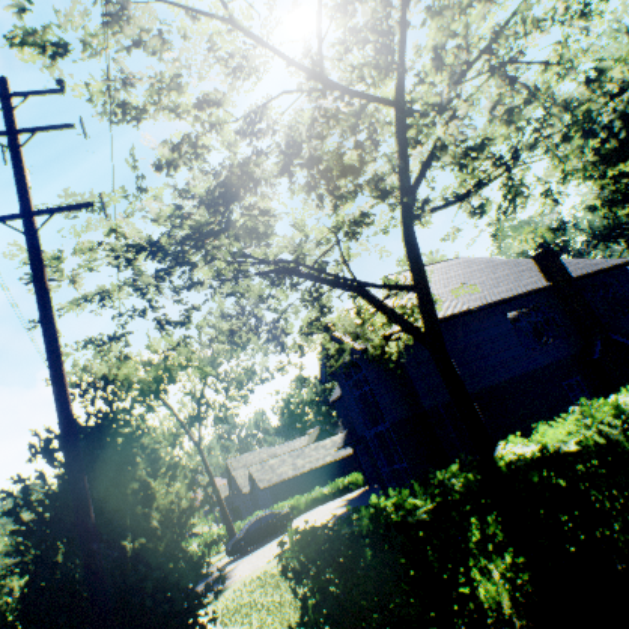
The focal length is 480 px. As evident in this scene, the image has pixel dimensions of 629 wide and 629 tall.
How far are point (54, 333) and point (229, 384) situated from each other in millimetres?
36506

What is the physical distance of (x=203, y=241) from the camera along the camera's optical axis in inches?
404

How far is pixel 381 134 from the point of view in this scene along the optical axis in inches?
433

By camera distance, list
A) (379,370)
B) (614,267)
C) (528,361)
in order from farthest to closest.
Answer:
(614,267) → (528,361) → (379,370)

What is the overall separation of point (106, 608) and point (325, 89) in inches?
346

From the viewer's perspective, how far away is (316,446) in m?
54.2

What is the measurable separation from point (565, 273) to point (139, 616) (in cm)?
2472

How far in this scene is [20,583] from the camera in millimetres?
7613

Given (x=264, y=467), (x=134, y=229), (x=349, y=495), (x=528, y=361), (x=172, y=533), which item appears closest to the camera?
(x=172, y=533)

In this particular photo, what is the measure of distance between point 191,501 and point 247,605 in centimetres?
1444

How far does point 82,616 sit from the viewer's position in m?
7.50

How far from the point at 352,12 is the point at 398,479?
20965 millimetres

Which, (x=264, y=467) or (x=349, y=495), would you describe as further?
(x=264, y=467)

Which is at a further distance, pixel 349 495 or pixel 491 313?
pixel 349 495

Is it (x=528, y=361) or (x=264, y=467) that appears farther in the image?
(x=264, y=467)

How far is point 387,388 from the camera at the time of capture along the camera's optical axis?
21.6 meters

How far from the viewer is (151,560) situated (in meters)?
7.27

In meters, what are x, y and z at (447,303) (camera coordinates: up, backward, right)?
(0.70, -24.51, 6.29)

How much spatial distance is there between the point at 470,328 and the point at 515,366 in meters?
2.52

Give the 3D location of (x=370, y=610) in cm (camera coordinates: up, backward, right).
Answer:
(-479, -856, 84)

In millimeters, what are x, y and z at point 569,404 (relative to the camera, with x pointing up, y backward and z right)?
(-3813, -23587, 11139)

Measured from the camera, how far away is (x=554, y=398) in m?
23.5

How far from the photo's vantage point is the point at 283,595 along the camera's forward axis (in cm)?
1971
